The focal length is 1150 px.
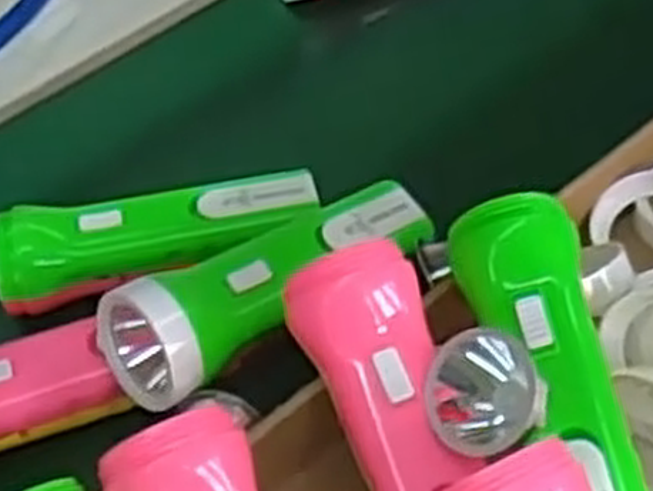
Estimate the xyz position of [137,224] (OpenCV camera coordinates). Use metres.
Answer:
(-0.090, -0.010, 0.549)

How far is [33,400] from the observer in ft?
1.63

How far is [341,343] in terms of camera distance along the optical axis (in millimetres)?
429

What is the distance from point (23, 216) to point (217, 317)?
13.2 cm

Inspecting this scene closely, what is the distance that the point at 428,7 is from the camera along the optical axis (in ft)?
2.40

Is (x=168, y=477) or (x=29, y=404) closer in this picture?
(x=168, y=477)

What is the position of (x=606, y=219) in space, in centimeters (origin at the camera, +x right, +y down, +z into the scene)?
(13.1, -1.2, 53.5)

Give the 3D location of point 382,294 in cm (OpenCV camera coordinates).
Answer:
(2.1, 1.9, 43.6)

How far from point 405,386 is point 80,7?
42.2 centimetres

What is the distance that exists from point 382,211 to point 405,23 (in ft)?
0.73

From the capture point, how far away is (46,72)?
69.8 cm

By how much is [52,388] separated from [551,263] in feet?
0.72

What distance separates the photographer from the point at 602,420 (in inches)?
16.35

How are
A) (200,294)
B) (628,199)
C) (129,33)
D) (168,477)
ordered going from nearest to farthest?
(168,477), (200,294), (628,199), (129,33)

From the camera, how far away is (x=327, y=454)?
1.566 feet

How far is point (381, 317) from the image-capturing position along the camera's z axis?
1.416 ft

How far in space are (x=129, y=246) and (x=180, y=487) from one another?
17.6cm

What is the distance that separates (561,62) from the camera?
0.69m

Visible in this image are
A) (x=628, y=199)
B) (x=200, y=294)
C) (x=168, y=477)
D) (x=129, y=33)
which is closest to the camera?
(x=168, y=477)

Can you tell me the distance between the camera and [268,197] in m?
0.56

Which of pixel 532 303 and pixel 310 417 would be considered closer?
pixel 532 303

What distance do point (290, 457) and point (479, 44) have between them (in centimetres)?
33.7

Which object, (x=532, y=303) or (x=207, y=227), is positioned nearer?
(x=532, y=303)
